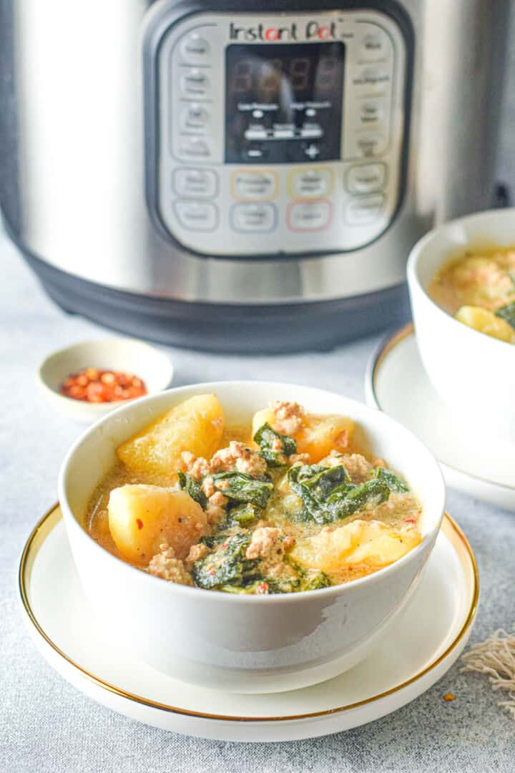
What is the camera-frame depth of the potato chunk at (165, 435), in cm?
78.3
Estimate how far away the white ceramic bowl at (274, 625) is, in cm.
69.9
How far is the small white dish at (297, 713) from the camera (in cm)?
73.1
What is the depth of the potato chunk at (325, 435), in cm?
78.1
